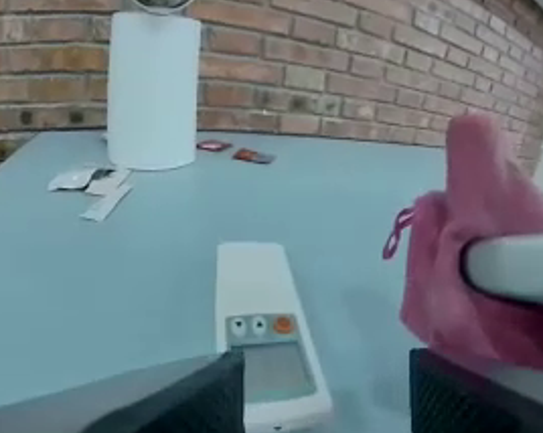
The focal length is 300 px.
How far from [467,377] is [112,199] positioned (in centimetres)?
37.4

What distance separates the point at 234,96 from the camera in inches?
26.59

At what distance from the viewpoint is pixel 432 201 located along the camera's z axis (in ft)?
0.440

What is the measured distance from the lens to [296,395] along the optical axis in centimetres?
15.1

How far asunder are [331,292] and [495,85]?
46.57 inches

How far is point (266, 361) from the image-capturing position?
0.171 meters

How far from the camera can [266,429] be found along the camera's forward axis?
0.139 metres

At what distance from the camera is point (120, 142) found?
0.427 metres

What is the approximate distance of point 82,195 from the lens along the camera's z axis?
350mm

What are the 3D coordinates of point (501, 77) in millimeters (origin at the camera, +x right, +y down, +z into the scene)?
(874, -543, 911)

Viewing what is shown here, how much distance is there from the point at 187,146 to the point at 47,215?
224mm

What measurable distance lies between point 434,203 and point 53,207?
37.3 cm

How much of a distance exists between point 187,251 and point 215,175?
19.9 centimetres

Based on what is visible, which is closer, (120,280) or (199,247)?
(120,280)

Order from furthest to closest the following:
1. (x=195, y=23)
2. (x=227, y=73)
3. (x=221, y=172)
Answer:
(x=227, y=73)
(x=221, y=172)
(x=195, y=23)

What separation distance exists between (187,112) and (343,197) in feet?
0.865

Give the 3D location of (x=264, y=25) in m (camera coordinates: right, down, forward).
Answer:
(-0.028, -0.426, 0.620)

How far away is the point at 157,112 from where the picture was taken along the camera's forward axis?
0.411 meters

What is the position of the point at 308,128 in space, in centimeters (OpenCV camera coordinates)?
(9.4, -22.9, 76.9)

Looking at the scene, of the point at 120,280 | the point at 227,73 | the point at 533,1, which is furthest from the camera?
the point at 533,1

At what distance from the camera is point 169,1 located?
436 millimetres

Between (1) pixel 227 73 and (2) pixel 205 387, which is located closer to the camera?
(2) pixel 205 387

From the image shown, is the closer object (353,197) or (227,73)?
(353,197)
